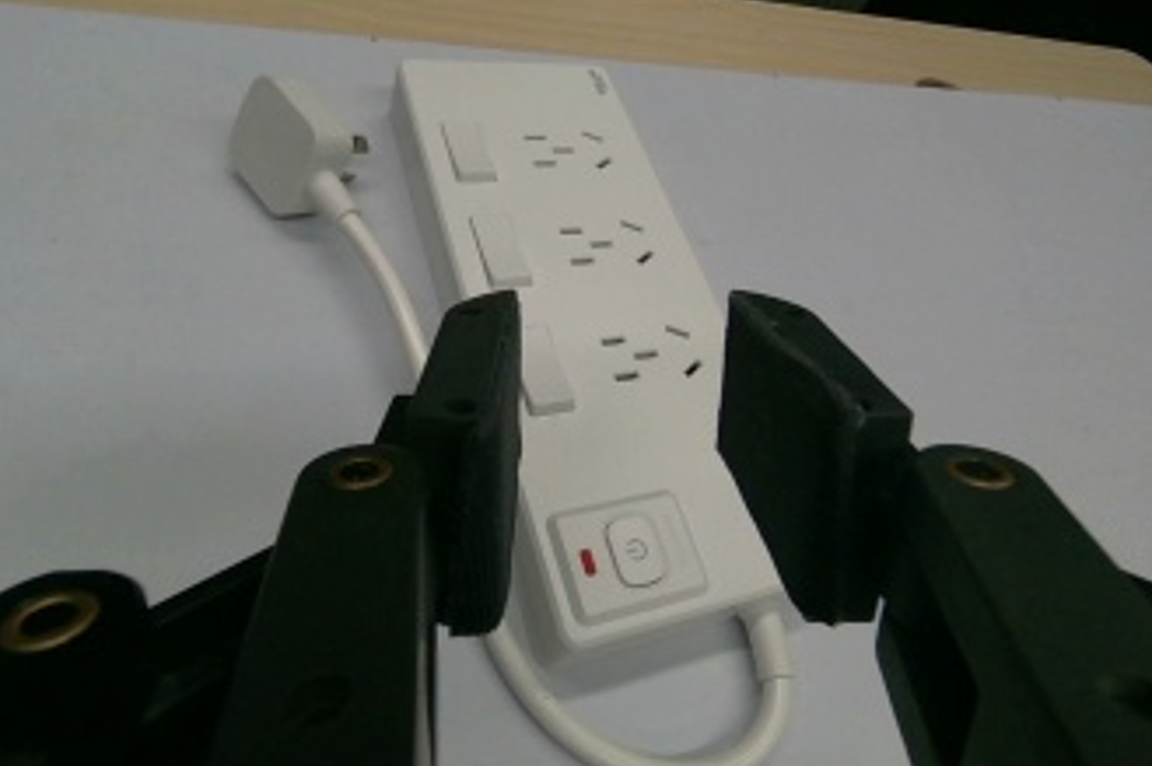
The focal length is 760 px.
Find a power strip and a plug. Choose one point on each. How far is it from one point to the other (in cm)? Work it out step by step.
Power strip: pixel (547, 215), depth: about 25.7 cm
Plug: pixel (295, 148), depth: about 23.8 cm
Offset across the image: about 8.0 cm
Depth offset = 25.7 - 23.8 = 1.9 cm
Straight-line distance = sqrt(offset across the image^2 + depth offset^2) = sqrt(8.0^2 + 1.9^2) = 8.2 cm
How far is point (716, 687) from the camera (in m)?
0.211
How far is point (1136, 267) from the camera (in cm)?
38.3
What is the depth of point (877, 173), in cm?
36.3
